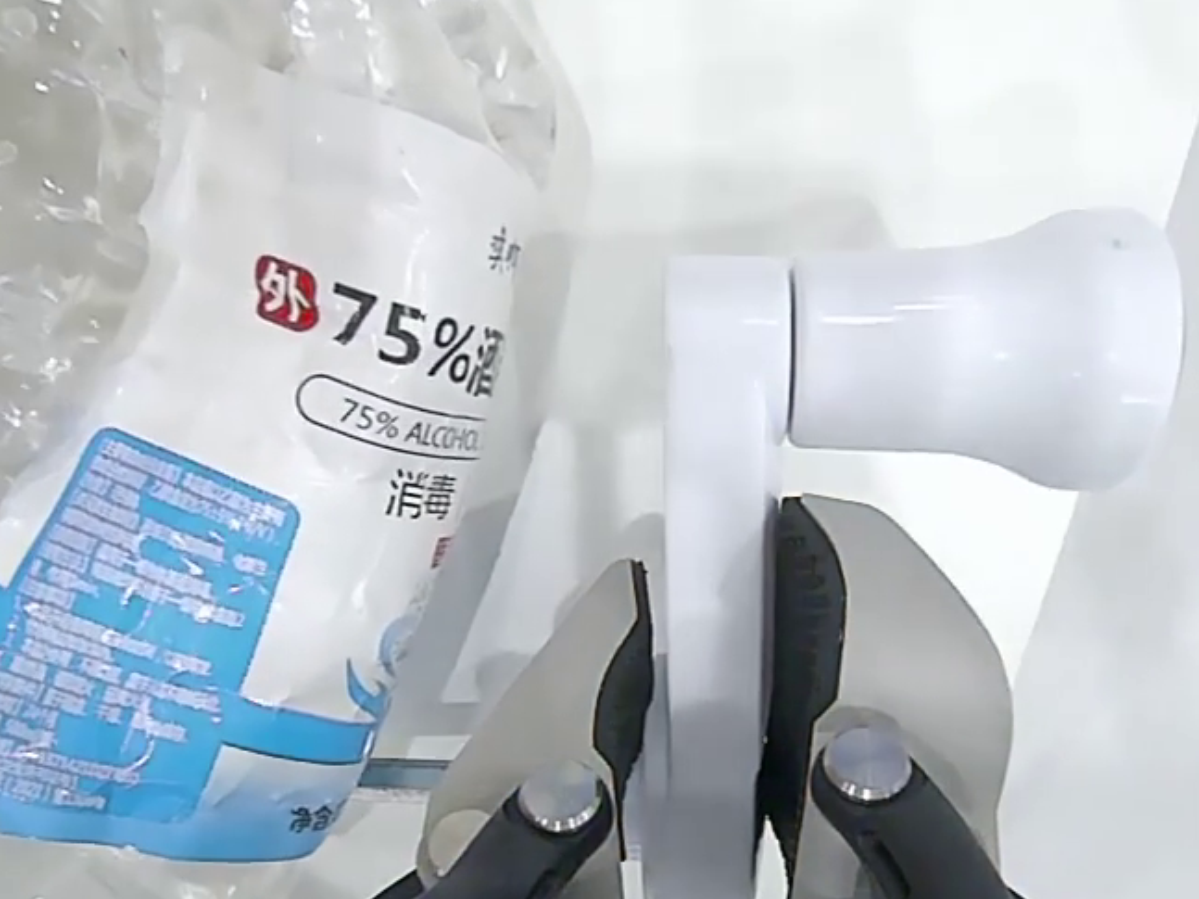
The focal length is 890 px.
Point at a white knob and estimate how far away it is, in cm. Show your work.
Pixel: (1025, 353)
Endpoints: (794, 349), (1179, 349)
Size in the image = 1179 - 794 = 385 px
Actual size ≈ 4.5 cm
Depth = focal length · actual size / size in the image = 890 · 4.5 / 385 = 10.4 cm
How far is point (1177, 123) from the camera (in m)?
0.142
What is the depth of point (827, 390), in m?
0.105
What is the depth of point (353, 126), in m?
0.094
